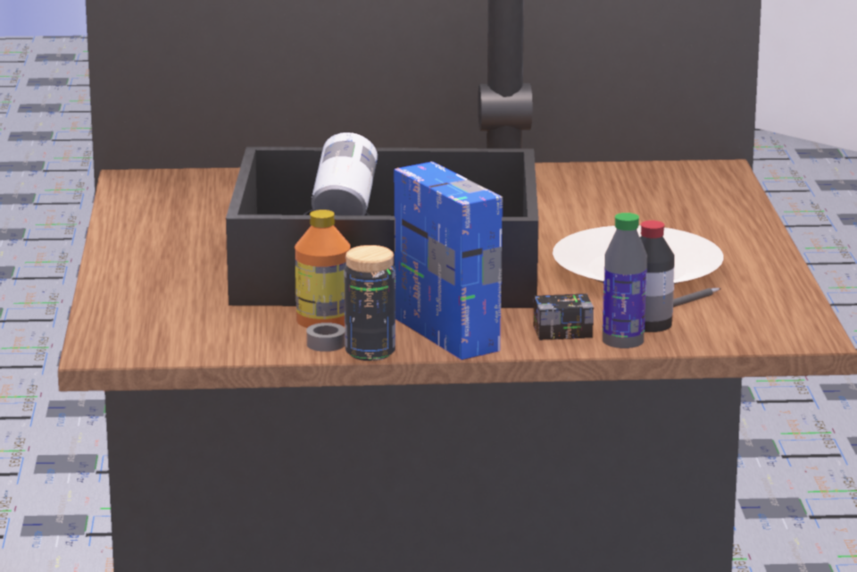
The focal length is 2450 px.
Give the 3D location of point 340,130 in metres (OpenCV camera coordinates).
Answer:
(-0.133, -0.235, 3.692)

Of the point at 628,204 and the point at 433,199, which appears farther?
the point at 628,204

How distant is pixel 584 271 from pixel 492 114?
378 mm

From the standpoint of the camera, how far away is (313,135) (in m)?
3.693

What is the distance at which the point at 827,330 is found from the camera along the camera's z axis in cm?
309.5

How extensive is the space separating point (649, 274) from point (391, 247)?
0.335m

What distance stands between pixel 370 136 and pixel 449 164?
0.329 m

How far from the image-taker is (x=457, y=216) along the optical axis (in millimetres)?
2943

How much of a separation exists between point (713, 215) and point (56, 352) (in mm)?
2128

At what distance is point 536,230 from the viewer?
3125 mm

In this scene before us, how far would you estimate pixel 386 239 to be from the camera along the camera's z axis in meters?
3.133

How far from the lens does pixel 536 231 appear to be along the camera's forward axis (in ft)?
10.255

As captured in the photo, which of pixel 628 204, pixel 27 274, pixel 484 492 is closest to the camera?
pixel 628 204

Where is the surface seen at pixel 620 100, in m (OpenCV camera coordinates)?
(0.291, -0.280, 3.701)

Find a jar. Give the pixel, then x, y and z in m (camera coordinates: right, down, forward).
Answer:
(370, 303), at (-0.071, 0.021, 2.964)

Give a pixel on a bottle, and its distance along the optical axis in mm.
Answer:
(320, 273), 3065 mm

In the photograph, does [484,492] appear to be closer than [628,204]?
No

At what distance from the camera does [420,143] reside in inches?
145.96

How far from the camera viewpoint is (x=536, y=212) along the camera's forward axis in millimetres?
3152
